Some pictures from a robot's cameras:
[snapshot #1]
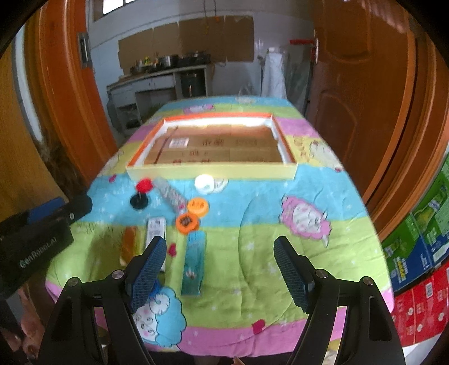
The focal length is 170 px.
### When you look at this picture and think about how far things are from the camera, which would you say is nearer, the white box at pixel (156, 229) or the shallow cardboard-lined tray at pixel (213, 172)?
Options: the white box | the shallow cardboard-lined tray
the white box

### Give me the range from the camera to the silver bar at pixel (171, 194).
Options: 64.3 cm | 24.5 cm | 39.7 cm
24.5 cm

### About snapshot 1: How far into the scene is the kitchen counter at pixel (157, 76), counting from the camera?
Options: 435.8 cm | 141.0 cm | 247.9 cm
141.0 cm

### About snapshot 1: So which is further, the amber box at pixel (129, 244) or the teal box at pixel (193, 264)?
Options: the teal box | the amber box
the amber box

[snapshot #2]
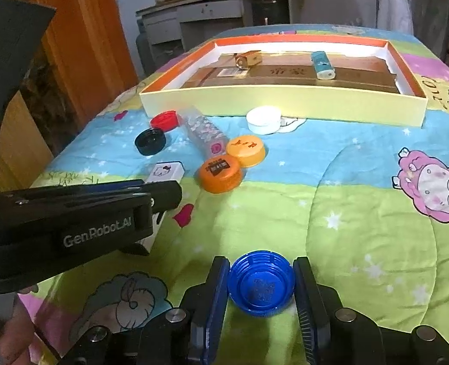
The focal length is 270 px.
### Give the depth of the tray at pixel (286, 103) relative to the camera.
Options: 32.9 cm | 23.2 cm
23.2 cm

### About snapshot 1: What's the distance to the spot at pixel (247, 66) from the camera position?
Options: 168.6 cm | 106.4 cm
168.6 cm

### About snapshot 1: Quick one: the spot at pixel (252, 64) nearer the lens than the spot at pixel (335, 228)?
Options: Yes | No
No

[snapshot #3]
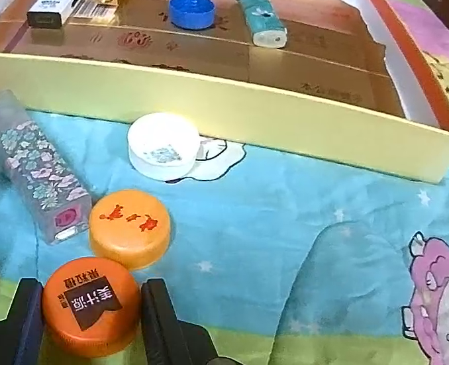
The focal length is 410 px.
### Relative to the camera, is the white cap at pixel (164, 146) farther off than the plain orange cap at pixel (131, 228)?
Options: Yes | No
Yes

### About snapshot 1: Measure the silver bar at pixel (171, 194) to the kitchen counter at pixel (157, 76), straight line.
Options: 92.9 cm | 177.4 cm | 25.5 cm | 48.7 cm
177.4 cm

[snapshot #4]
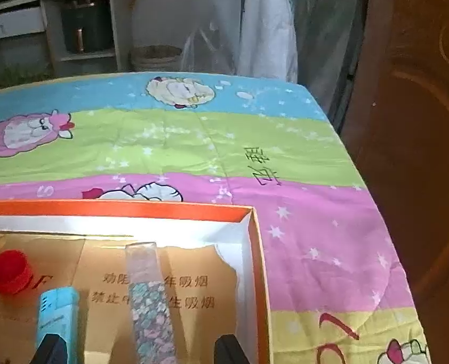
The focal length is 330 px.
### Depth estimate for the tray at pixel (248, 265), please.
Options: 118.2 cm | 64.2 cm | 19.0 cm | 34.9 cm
19.0 cm

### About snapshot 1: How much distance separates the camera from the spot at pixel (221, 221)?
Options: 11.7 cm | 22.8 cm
22.8 cm

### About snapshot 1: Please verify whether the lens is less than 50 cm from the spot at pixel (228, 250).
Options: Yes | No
Yes

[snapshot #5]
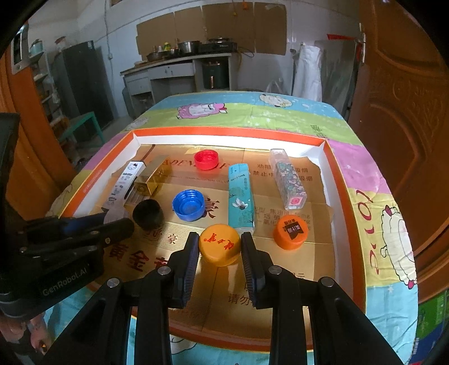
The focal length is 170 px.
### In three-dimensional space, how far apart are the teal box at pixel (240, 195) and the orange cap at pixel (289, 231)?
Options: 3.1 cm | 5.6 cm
5.6 cm

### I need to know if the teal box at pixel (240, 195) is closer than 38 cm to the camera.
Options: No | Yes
Yes

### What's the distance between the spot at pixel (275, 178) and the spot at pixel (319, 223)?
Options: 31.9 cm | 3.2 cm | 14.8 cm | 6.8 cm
6.8 cm

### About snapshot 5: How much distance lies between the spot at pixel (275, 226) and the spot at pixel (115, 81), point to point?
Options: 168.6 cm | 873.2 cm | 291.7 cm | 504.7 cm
291.7 cm

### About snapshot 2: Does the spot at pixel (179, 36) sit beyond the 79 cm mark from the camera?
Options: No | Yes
Yes

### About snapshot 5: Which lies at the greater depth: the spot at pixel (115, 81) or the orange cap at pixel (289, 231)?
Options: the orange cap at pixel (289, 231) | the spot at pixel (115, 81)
the spot at pixel (115, 81)

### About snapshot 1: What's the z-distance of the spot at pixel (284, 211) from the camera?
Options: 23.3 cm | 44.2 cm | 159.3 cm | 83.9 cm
23.3 cm

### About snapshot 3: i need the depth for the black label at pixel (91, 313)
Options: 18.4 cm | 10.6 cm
10.6 cm

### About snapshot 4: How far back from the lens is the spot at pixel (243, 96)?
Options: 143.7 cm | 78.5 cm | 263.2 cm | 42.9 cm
42.9 cm

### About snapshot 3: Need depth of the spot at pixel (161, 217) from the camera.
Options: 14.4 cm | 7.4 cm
14.4 cm

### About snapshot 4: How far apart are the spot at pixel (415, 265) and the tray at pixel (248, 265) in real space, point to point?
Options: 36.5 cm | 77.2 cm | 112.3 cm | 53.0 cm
53.0 cm

